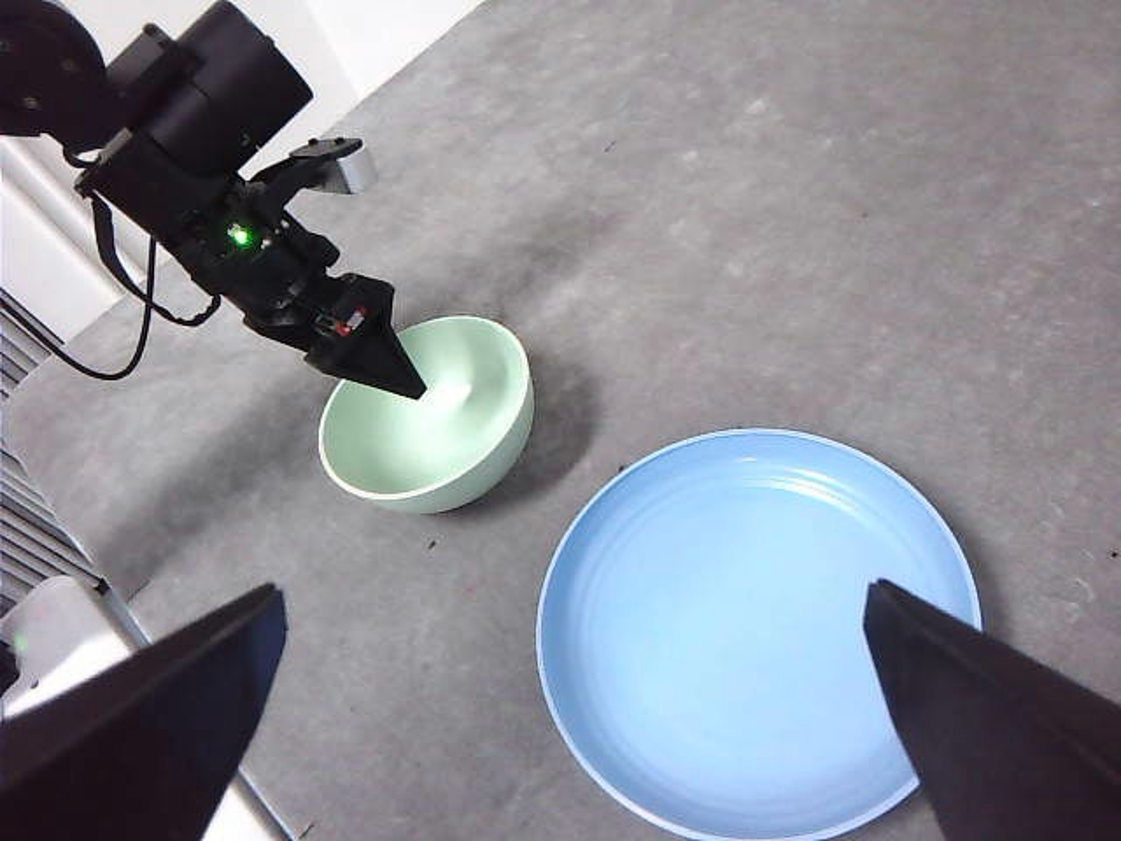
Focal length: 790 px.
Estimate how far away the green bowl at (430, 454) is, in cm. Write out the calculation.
Actual size ≈ 13.0 cm
Edge pixels: (349, 490), (521, 347)
Size in pixels = sqrt((521 - 349)^2 + (490 - 347)^2) = 224 px
Distance from the camera = focal length * actual size / size in pixels = 790 * 13.0 / 224 = 45.8 cm
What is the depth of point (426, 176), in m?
0.712
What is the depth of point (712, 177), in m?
0.588
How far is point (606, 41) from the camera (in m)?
0.752
